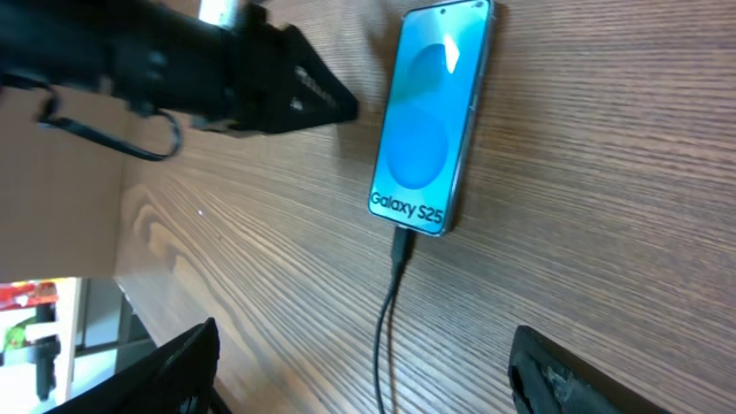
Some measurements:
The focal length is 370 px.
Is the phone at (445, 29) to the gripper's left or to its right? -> My answer: right.
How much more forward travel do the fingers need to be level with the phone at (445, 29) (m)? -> About 0.188 metres.
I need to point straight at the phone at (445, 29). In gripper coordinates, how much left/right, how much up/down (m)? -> It's 0.050 metres to the right and 0.075 metres up.
